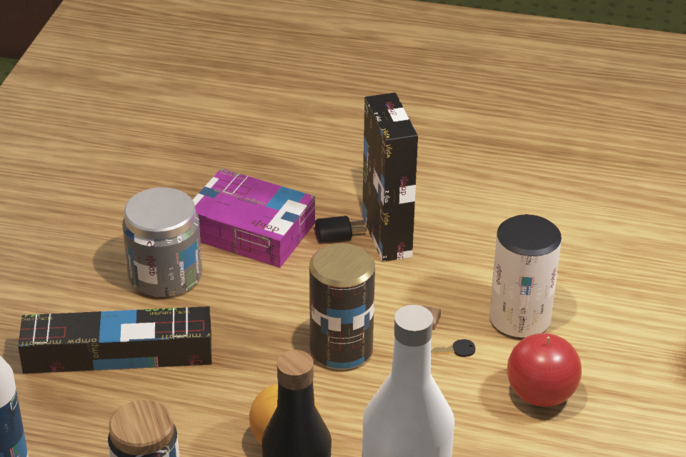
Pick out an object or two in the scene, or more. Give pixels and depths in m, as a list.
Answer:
- jar (162,242): 1.592 m
- can (524,275): 1.537 m

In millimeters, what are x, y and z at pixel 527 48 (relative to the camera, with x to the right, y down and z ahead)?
(250, -243, 2039)

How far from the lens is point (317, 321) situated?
152.6 centimetres

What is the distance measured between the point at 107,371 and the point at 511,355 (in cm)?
41.5

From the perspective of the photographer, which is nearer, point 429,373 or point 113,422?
point 429,373

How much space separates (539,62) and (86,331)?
0.78 metres

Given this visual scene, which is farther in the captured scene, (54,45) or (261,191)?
(54,45)

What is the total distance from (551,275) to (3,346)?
0.58m

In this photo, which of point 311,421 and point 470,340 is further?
point 470,340

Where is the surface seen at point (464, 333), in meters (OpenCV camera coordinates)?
(0.129, 0.111, 1.603)

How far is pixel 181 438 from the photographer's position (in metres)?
1.48

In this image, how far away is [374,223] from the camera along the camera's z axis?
1700 millimetres

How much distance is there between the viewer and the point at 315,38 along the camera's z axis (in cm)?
205.6

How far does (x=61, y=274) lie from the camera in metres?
1.67

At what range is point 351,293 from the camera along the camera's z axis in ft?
4.88

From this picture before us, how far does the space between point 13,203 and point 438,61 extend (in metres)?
0.60

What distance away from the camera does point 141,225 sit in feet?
5.21

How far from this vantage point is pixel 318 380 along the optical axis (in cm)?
154.7
